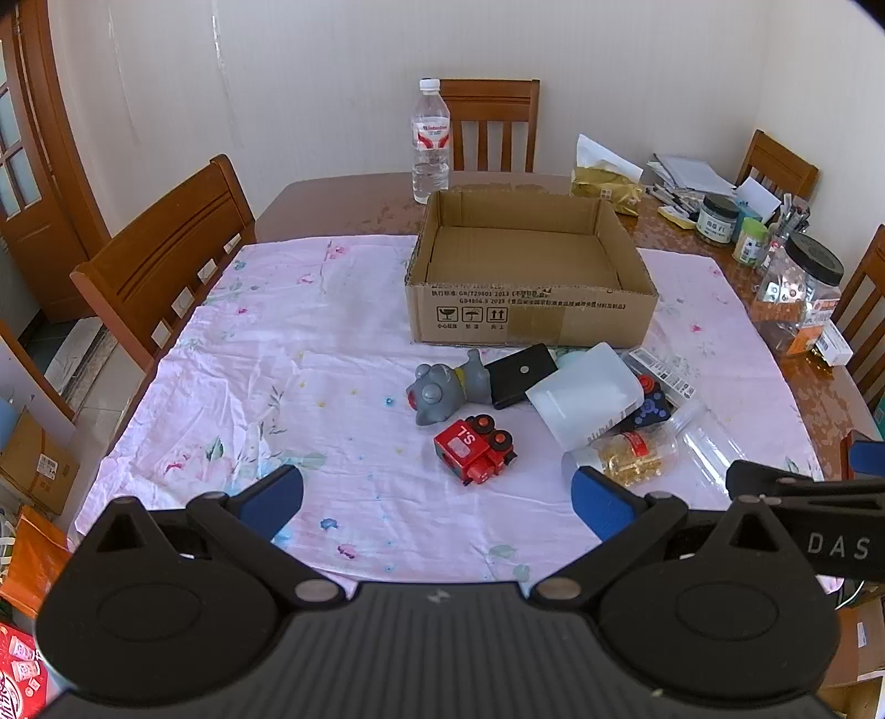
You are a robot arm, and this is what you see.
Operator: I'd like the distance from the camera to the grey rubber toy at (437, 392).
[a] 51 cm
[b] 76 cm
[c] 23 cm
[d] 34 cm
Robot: [d]
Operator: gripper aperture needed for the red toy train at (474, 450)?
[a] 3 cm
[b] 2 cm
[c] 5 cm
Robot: [c]
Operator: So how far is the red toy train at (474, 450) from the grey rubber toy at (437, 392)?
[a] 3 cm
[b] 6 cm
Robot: [b]
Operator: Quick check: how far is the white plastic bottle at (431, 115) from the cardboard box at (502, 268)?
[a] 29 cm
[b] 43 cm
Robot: [a]
